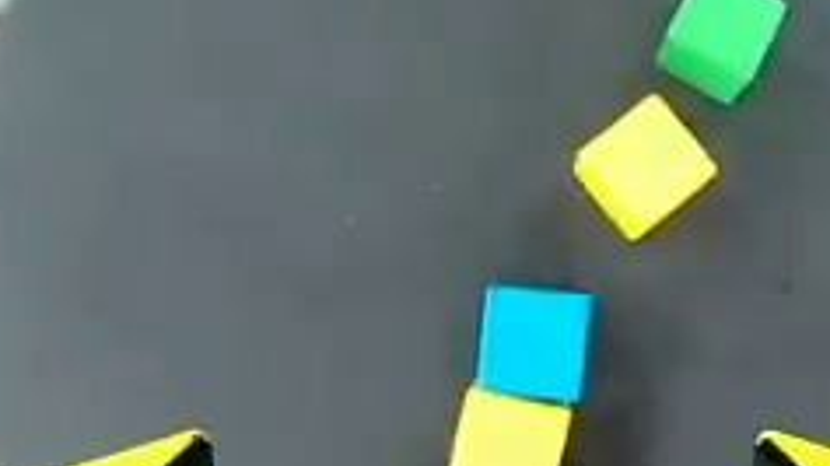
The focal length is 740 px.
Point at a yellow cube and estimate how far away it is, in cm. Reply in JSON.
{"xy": [646, 166], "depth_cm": 21.1}
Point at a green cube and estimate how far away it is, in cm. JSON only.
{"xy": [723, 26], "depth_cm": 21.7}
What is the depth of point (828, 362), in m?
0.228
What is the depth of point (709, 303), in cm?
23.4
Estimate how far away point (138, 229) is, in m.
0.248
